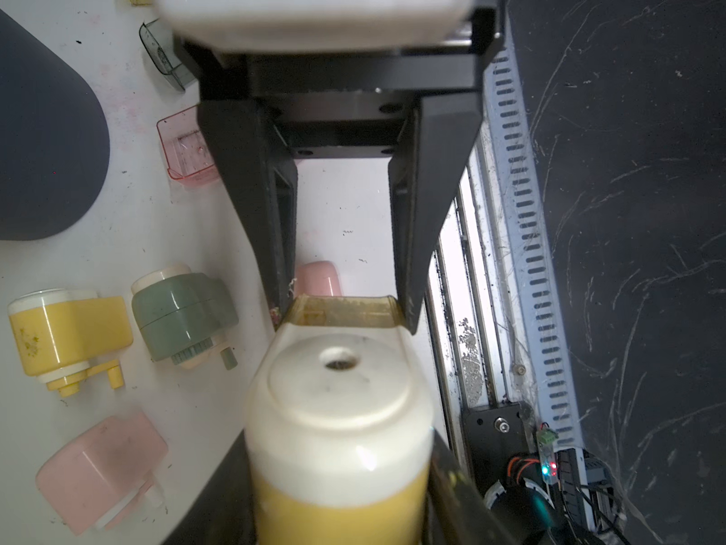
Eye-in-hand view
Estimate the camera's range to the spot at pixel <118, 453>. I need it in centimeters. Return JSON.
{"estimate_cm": 25.6}
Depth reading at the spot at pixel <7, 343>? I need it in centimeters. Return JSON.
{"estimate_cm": 30.1}
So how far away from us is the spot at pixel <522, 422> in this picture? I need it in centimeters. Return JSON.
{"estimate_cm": 31.9}
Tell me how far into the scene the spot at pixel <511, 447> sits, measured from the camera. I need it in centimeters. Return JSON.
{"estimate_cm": 31.7}
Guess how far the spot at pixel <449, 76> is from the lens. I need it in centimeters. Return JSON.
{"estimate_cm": 8.8}
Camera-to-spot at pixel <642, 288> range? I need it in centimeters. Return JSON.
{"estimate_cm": 33.2}
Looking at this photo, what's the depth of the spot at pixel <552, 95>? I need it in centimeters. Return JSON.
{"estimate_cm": 32.9}
